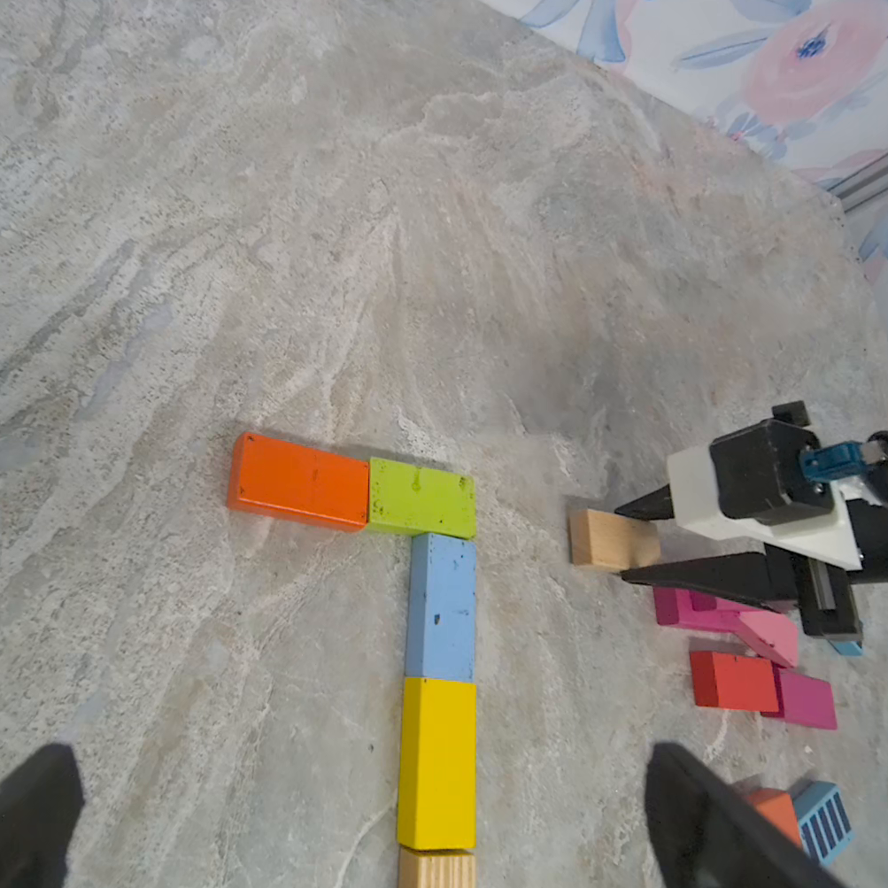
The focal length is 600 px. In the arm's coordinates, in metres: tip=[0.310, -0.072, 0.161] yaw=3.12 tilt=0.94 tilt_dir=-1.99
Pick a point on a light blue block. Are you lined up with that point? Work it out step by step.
Light blue block: at (444, 558)
Where the gripper would land if lowered straight down: (173, 718)
Error right in the image ≈ 0.115 m
Error up in the image ≈ 0.061 m
Image right, in the arm's axes = (cos(yaw), sin(yaw)) = (cos(3.12), sin(3.12)) = (-1.000, 0.022)
Image up, in the arm's axes = (-sin(yaw), cos(yaw)) = (-0.022, -1.000)
Move = error right × image right + error up × image up = 0.115 × (-1.000, 0.022) + 0.061 × (-0.022, -1.000) = (-0.116, -0.058) m
New position = tip + move = (0.310, -0.072) + (-0.116, -0.058) = (0.194, -0.130) m
Length of the move = √((-0.116)² + (-0.058)²) = 0.130 m
Lined up (within 0.02 m)? 0.130 ≥ 0.02, so no
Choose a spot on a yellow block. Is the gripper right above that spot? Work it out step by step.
Yellow block: at (439, 709)
Where the gripper would land if lowered straight down: (173, 718)
Error right in the image ≈ 0.109 m
Error up in the image ≈ 0.000 m
Image right, in the arm's axes = (cos(yaw), sin(yaw)) = (cos(3.12), sin(3.12)) = (-1.000, 0.022)
Image up, in the arm's axes = (-sin(yaw), cos(yaw)) = (-0.022, -1.000)
Move = error right × image right + error up × image up = 0.109 × (-1.000, 0.022) + 0.000 × (-0.022, -1.000) = (-0.109, 0.002) m
New position = tip + move = (0.310, -0.072) + (-0.109, 0.002) = (0.201, -0.070) m
Length of the move = √((-0.109)² + 0.002²) = 0.109 m
Lined up (within 0.02 m)? 0.109 ≥ 0.02, so no
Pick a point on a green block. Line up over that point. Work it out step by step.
Green block: at (420, 498)
Where the gripper would land if lowered straight down: (173, 718)
Error right in the image ≈ 0.102 m
Error up in the image ≈ 0.087 m
Image right, in the arm's axes = (cos(yaw), sin(yaw)) = (cos(3.12), sin(3.12)) = (-1.000, 0.022)
Image up, in the arm's axes = (-sin(yaw), cos(yaw)) = (-0.022, -1.000)
Move = error right × image right + error up × image up = 0.102 × (-1.000, 0.022) + 0.087 × (-0.022, -1.000) = (-0.104, -0.085) m
New position = tip + move = (0.310, -0.072) + (-0.104, -0.085) = (0.206, -0.157) m
Length of the move = √((-0.104)² + (-0.085)²) = 0.134 m
Already lined up (within 0.02 m)? 0.134 ≥ 0.02, so no
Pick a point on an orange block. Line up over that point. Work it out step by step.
Orange block: at (297, 483)
Where the gripper would land if lowered straight down: (173, 718)
Error right in the image ≈ 0.039 m
Error up in the image ≈ 0.085 m
Image right, in the arm's axes = (cos(yaw), sin(yaw)) = (cos(3.12), sin(3.12)) = (-1.000, 0.022)
Image up, in the arm's axes = (-sin(yaw), cos(yaw)) = (-0.022, -1.000)
Move = error right × image right + error up × image up = 0.039 × (-1.000, 0.022) + 0.085 × (-0.022, -1.000) = (-0.041, -0.084) m
New position = tip + move = (0.310, -0.072) + (-0.041, -0.084) = (0.269, -0.156) m
Length of the move = √((-0.041)² + (-0.084)²) = 0.093 m
Already lined up (within 0.02 m)? 0.093 ≥ 0.02, so no
